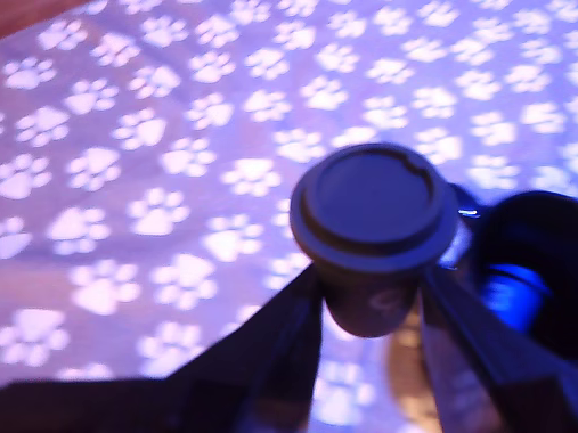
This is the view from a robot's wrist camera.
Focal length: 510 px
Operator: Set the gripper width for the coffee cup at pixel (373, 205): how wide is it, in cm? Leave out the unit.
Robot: 3.2
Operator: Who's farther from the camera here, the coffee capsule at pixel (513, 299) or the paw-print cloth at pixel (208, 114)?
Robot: paw-print cloth
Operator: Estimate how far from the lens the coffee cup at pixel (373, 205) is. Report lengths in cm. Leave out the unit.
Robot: 10.6
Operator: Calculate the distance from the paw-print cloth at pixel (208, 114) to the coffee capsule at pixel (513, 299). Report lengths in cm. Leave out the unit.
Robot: 23.4
